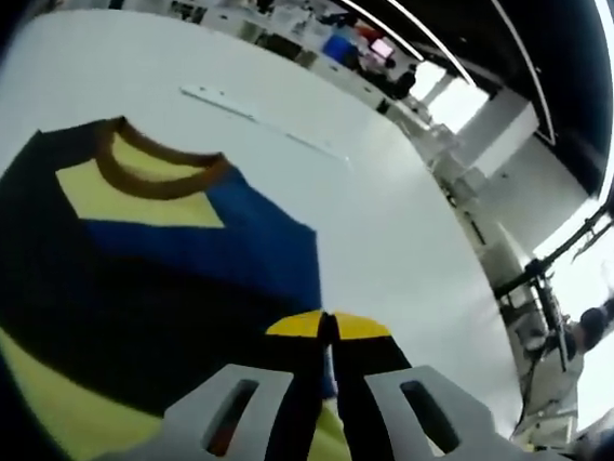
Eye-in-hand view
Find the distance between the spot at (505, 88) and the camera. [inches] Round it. About 93 in.
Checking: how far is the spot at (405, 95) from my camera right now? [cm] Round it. Roughly 363 cm.
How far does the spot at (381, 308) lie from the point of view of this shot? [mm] About 214 mm from the camera.
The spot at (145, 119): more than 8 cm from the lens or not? Yes
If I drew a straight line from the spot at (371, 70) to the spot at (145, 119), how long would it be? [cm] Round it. Roughly 262 cm in a straight line.
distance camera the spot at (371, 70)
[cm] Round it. Maybe 203 cm.
